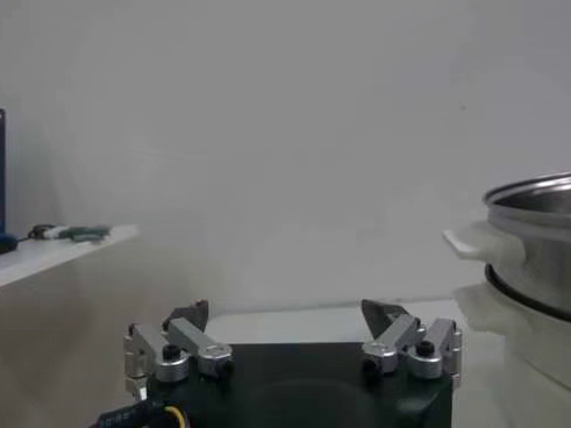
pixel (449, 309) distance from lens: 646 millimetres
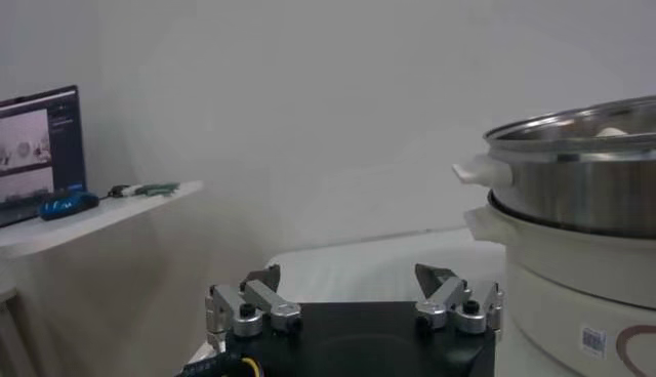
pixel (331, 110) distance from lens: 699 millimetres
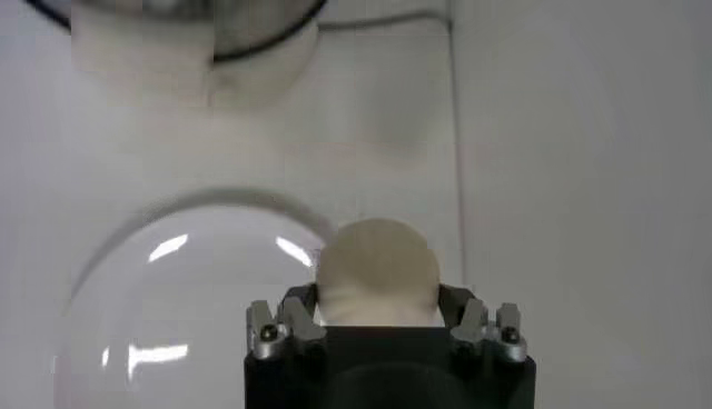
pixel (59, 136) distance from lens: 396 millimetres
